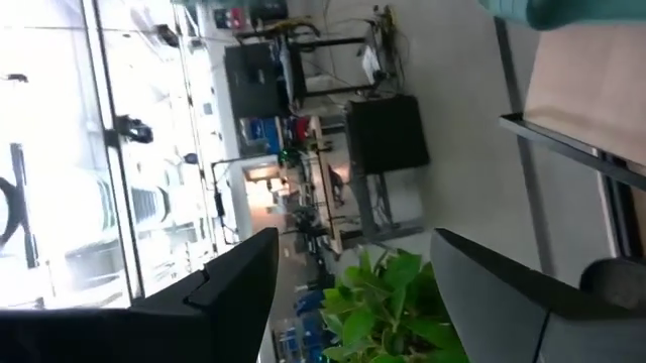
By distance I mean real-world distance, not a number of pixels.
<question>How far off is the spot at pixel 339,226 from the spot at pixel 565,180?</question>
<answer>Approx. 177.3 cm</answer>
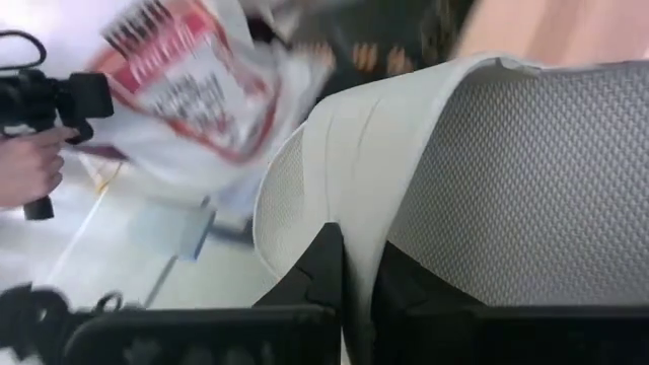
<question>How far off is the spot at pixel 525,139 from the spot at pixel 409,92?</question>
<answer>Approx. 5.9 cm</answer>
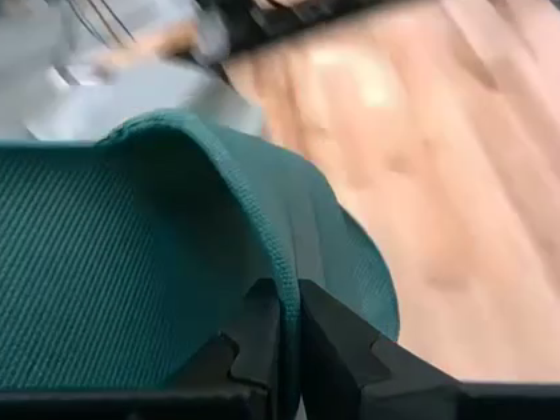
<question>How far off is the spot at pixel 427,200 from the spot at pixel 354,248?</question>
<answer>Approx. 30.4 cm</answer>
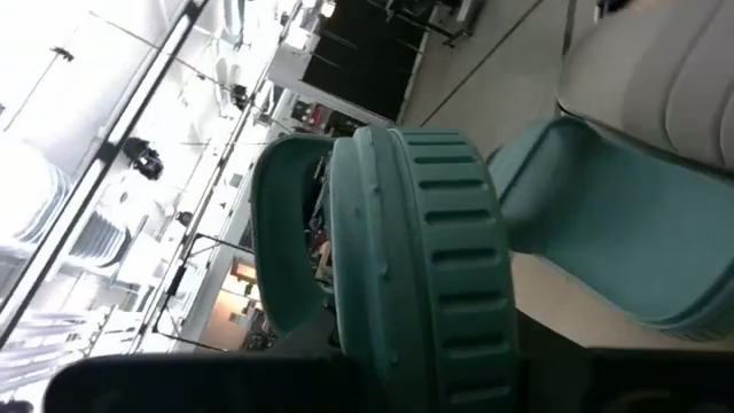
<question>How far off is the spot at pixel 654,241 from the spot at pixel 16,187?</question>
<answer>Approx. 275.4 cm</answer>
